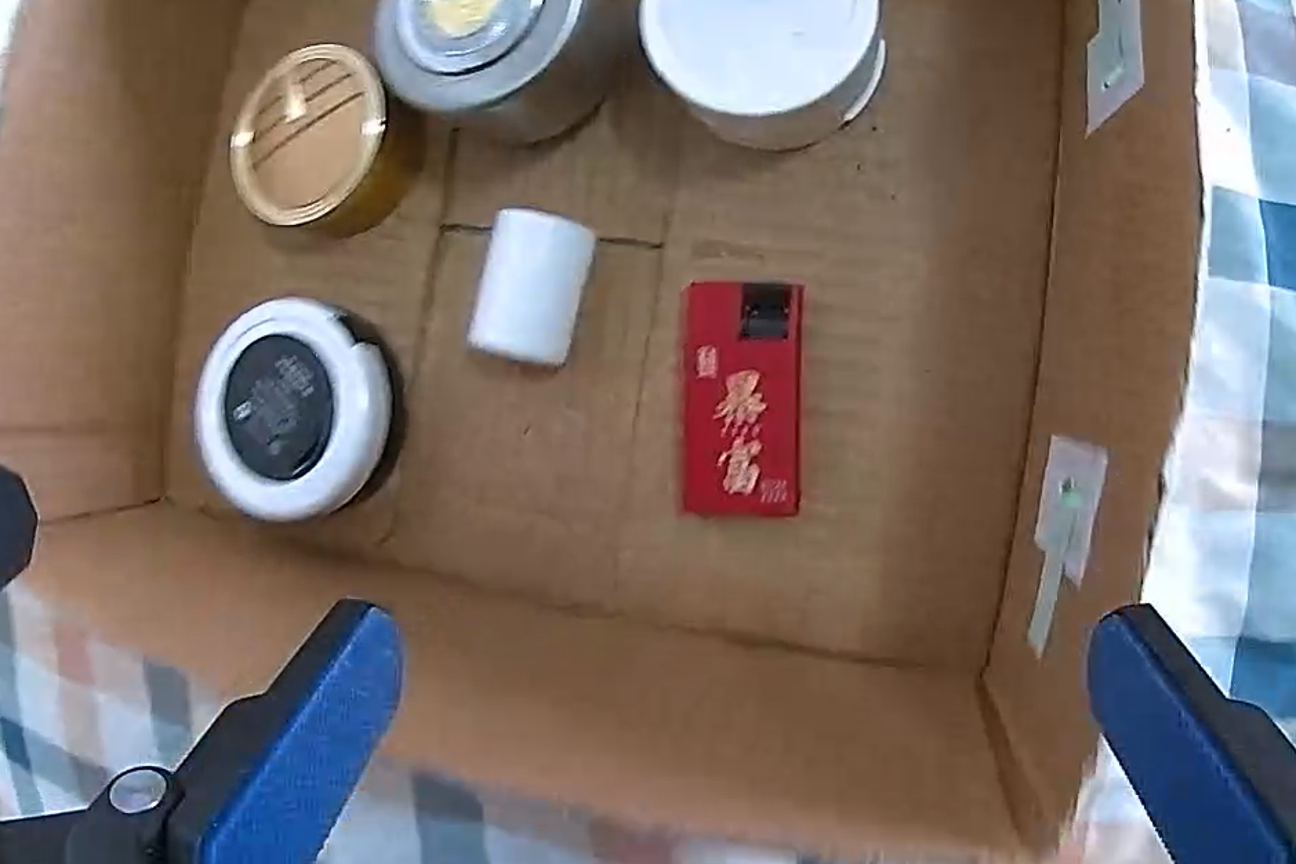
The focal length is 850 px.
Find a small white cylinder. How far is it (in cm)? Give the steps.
Position in the image: (530, 287)
Endpoints: (514, 361), (549, 212)
Size in the image = √((549 − 514)² + (361 − 212)²) = 153 px
Physical size ≈ 4.4 cm
Depth = focal length × physical size / size in the image = 850 × 4.4 / 153 = 24.4 cm
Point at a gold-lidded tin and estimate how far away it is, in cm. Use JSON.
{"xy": [311, 134], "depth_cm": 24.4}
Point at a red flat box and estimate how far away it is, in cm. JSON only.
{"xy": [740, 399], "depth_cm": 24.2}
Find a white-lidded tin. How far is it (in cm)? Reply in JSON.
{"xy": [762, 18], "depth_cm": 21.2}
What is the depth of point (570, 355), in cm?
26.3
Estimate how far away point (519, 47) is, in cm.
21.2
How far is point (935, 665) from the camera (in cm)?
24.4
